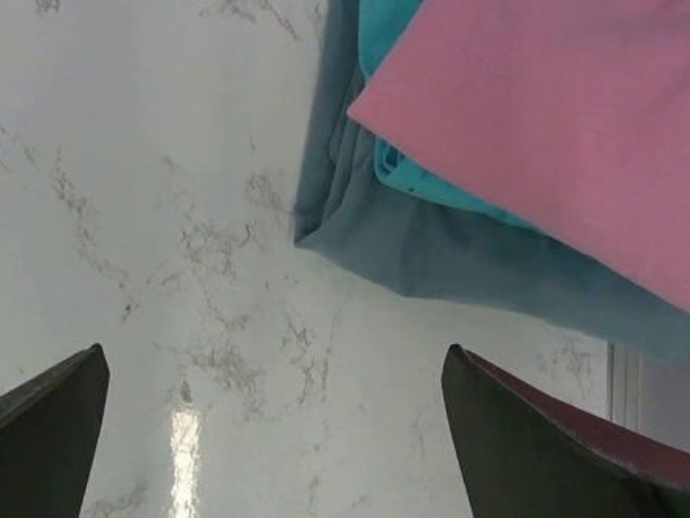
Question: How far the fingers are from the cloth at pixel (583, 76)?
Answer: 22.4 cm.

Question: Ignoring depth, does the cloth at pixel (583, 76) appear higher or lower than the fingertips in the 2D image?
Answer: Higher.

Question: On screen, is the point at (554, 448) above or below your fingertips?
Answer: Below.

